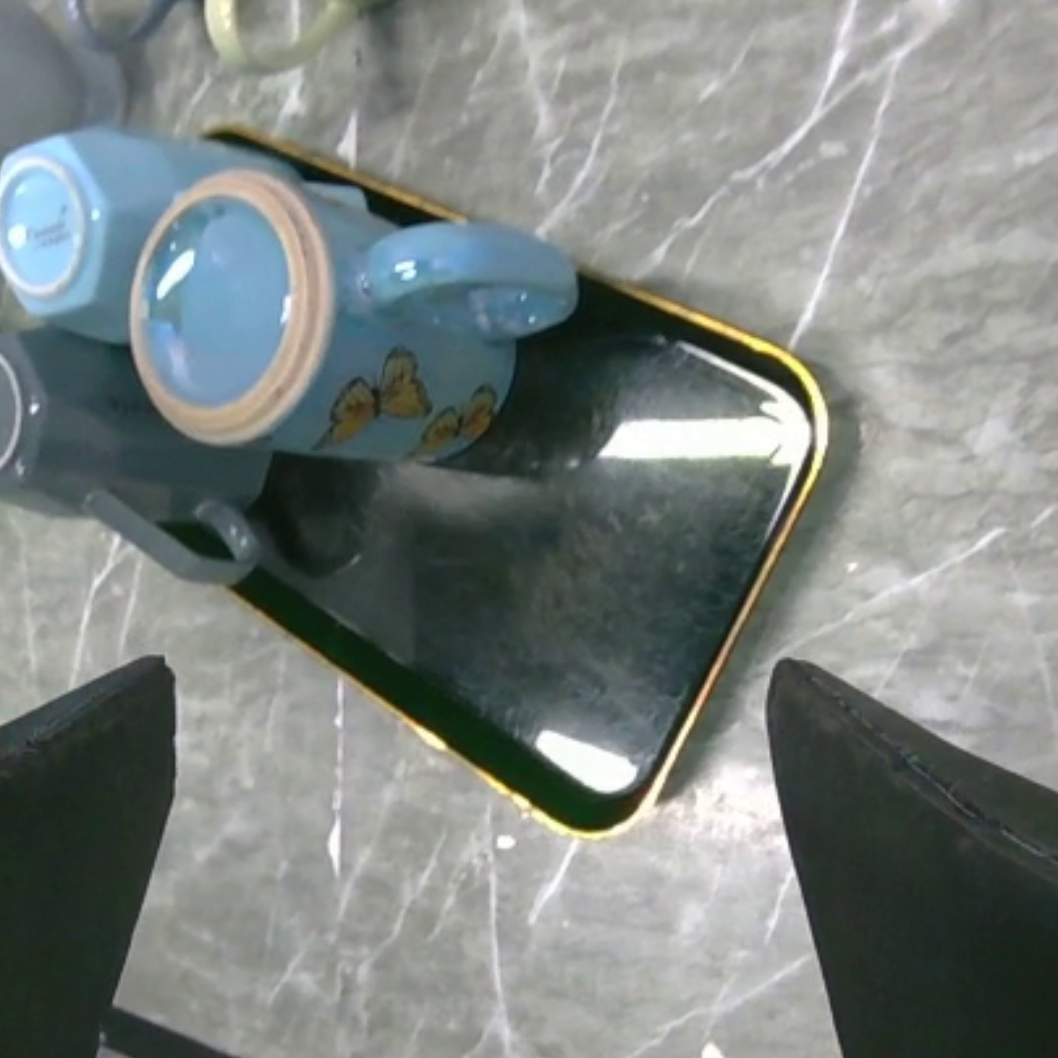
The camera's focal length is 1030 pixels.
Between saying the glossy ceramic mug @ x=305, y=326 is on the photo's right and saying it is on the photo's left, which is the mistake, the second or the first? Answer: The first
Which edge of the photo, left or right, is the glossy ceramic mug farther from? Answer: Right
